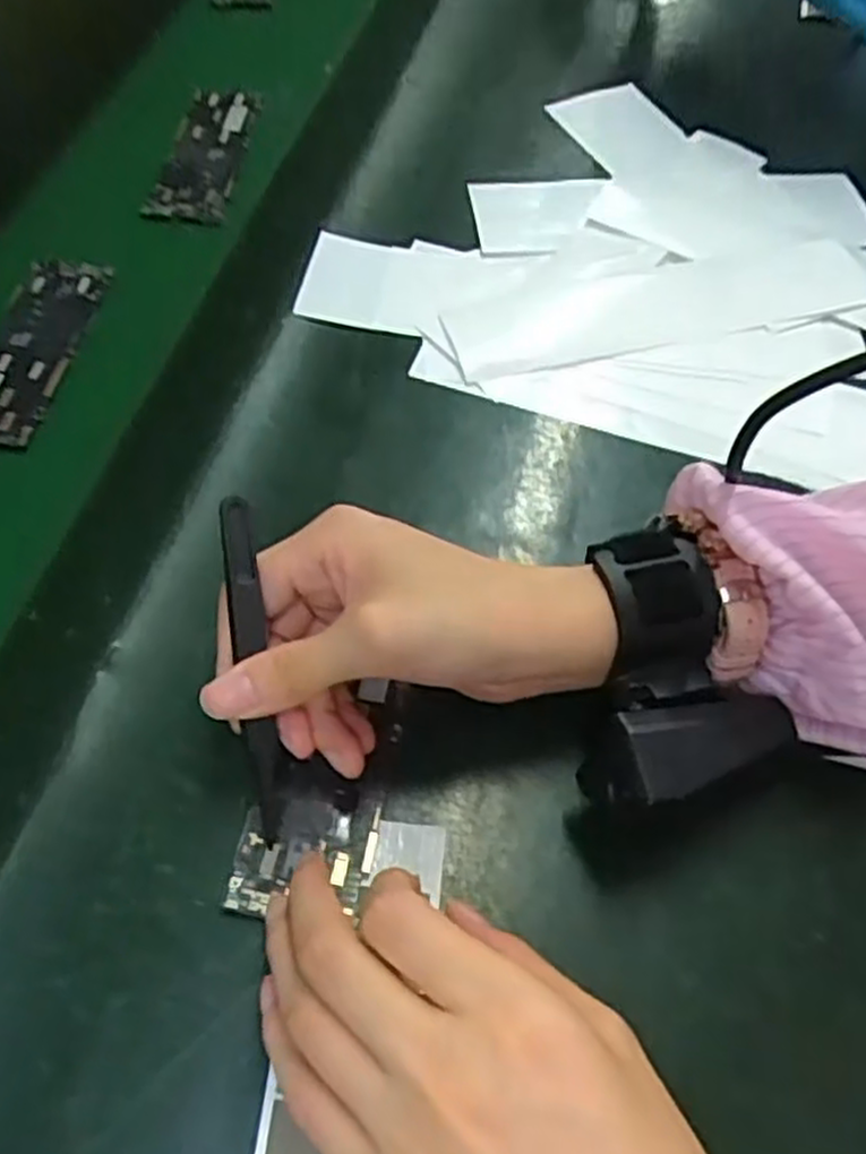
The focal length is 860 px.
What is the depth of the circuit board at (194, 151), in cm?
49.3
